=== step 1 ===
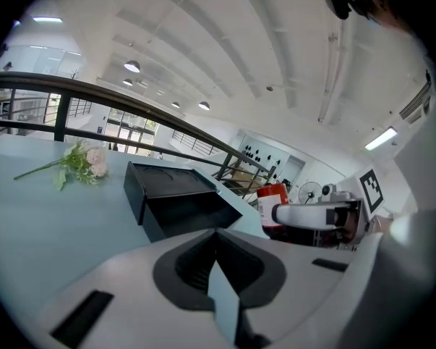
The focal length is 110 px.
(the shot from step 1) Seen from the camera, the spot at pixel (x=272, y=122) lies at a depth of 3.82 m.
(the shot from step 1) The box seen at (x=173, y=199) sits 0.23 m from the camera.
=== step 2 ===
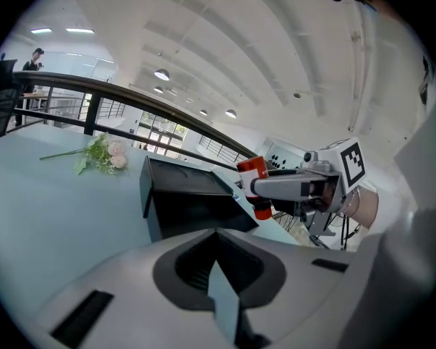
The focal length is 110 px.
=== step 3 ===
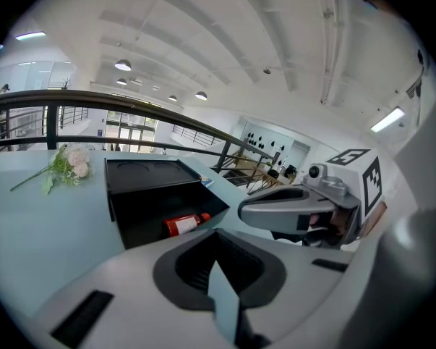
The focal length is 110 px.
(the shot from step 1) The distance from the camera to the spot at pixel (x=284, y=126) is 3.58 m.
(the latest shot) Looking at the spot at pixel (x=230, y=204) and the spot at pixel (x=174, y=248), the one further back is the spot at pixel (x=230, y=204).
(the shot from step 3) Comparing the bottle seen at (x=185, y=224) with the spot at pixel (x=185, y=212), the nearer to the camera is the bottle seen at (x=185, y=224).
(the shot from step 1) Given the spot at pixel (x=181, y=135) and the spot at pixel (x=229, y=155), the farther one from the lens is the spot at pixel (x=181, y=135).
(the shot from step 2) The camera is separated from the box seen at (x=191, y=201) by 0.24 m.
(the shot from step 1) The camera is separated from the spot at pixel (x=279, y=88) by 2.74 m.
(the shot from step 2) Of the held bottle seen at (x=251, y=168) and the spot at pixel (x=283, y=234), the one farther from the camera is the spot at pixel (x=283, y=234).
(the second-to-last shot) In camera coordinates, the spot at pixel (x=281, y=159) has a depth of 5.30 m.
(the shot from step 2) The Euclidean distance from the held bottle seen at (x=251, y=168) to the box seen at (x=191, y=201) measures 0.16 m.
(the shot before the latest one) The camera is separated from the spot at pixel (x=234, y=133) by 5.66 m.
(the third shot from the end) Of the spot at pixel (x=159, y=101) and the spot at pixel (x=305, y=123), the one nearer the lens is the spot at pixel (x=305, y=123).
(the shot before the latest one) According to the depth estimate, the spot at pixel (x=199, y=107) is 5.36 m from the camera.
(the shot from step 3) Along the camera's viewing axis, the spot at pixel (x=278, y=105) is 3.37 m out.
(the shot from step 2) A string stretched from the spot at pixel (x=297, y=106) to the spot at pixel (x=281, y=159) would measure 2.74 m.
